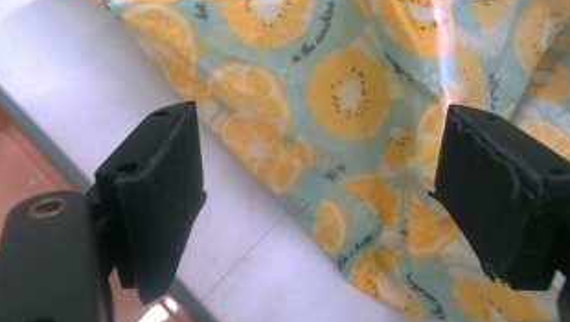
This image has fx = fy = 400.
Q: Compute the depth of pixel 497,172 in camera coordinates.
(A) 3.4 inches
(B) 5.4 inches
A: (A)
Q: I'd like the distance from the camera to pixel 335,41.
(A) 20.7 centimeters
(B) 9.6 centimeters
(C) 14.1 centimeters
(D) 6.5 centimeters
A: (A)
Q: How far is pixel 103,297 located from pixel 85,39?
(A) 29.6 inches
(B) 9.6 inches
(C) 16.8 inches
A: (B)
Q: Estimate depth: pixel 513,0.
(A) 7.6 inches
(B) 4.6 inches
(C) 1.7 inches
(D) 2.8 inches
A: (A)
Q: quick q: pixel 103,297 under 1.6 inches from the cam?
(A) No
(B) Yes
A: (A)
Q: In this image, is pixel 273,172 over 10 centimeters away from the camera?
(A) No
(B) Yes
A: (B)
